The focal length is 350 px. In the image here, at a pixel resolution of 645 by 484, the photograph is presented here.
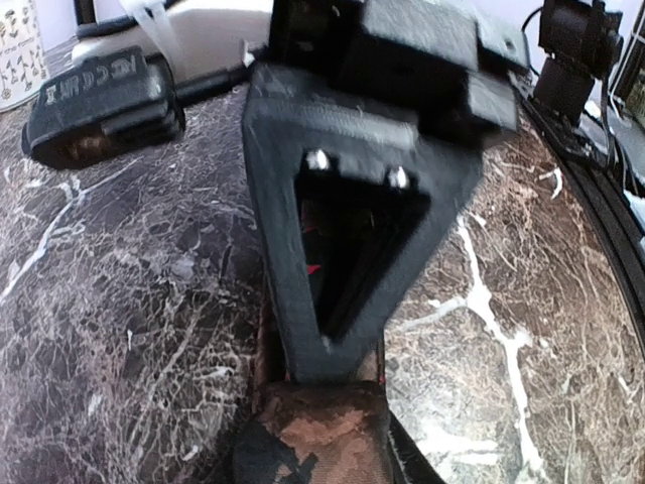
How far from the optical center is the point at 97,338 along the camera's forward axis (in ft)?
0.375

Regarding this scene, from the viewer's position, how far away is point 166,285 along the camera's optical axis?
135 millimetres

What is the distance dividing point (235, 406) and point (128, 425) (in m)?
0.039

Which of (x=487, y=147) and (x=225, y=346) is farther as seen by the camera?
(x=225, y=346)

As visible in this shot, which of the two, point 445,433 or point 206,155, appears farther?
point 206,155

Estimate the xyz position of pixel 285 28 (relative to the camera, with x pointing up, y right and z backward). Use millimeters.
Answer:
(51, -7, -71)

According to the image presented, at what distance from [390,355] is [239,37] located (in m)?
0.120

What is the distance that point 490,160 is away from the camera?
0.749 feet

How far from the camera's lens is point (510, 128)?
0.219 feet

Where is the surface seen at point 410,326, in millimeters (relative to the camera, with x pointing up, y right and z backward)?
(-33, 39, -133)

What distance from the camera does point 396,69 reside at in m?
0.067

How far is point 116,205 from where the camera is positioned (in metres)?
0.165

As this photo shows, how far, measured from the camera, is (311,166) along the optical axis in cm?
8.2

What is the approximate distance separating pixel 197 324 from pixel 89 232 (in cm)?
8.2

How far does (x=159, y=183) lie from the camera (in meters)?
0.179

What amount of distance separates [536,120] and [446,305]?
0.922ft

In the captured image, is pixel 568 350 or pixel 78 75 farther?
pixel 568 350
